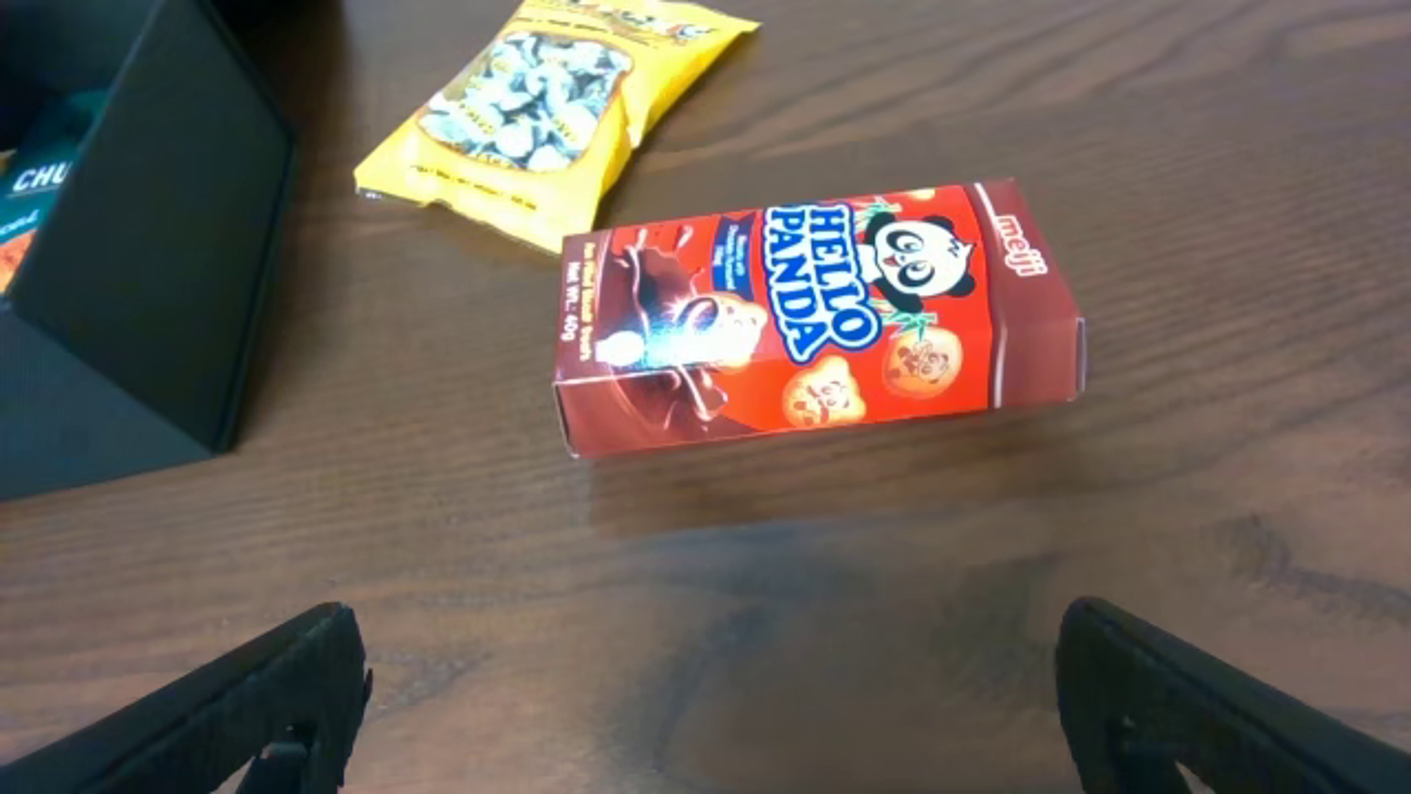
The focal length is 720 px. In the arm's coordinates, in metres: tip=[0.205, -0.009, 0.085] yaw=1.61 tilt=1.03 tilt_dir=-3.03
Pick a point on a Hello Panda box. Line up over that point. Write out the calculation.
Hello Panda box: pixel (816, 309)
Going straight down, the gripper lands at: (749, 758)
Gap right in the image ~ 0.025 m
Gap up in the image ~ 0.103 m
Image right, in the arm's axes = (cos(yaw), sin(yaw)) = (cos(1.61), sin(1.61)) = (-0.039, 0.999)
Image up, in the arm's axes = (-sin(yaw), cos(yaw)) = (-0.999, -0.039)
Move = gap right * image right + gap up * image up = 0.025 * (-0.039, 0.999) + 0.103 * (-0.999, -0.039) = (-0.104, 0.021) m
Goal = tip + move = (0.205, -0.009) + (-0.104, 0.021) = (0.101, 0.012) m
Length of the move = sqrt((-0.104)**2 + 0.021**2) = 0.106 m
Lined up before moving (within 0.02 m)? 0.106 >= 0.02, so no
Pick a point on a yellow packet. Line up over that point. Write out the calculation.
Yellow packet: pixel (552, 100)
Going straight down, the gripper lands at: (749, 758)
Gap right in the image ~ -0.070 m
Gap up in the image ~ 0.238 m
Image right, in the arm's axes = (cos(yaw), sin(yaw)) = (cos(1.61), sin(1.61)) = (-0.039, 0.999)
Image up, in the arm's axes = (-sin(yaw), cos(yaw)) = (-0.999, -0.039)
Move = gap right * image right + gap up * image up = -0.070 * (-0.039, 0.999) + 0.238 * (-0.999, -0.039) = (-0.235, -0.079) m
Goal = tip + move = (0.205, -0.009) + (-0.235, -0.079) = (-0.030, -0.088) m
Length of the move = sqrt((-0.235)**2 + (-0.079)**2) = 0.248 m
Lined up before moving (within 0.02 m)? 0.248 >= 0.02, so no
